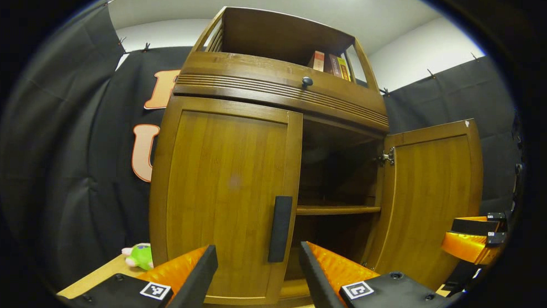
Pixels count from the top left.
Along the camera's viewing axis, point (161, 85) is 0.789 m out.
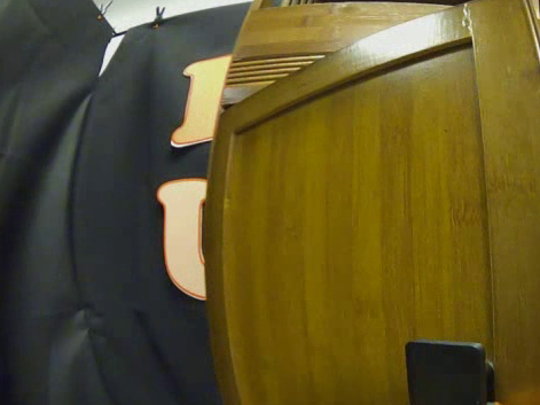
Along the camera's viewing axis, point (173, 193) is 0.985 m out.
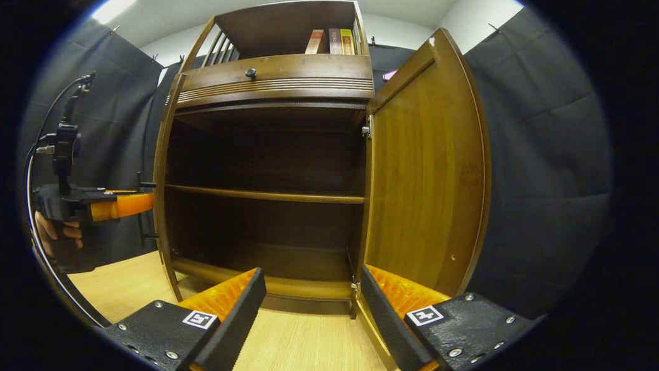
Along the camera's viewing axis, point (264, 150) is 0.785 m out.
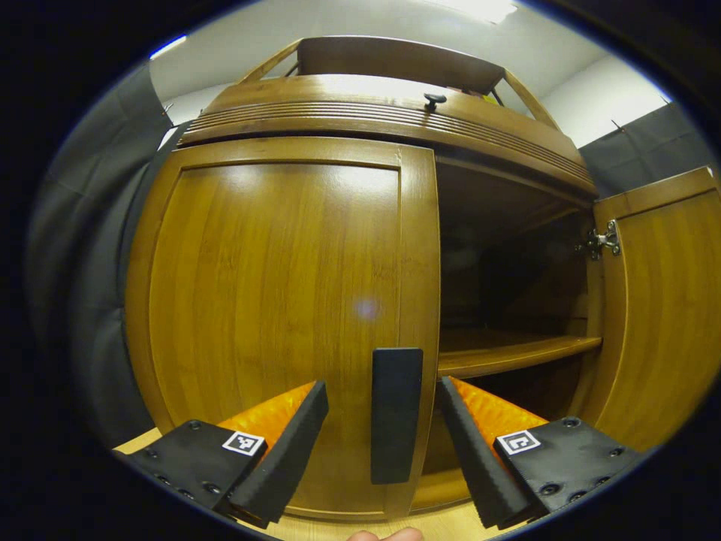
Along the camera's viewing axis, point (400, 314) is 0.122 m out.
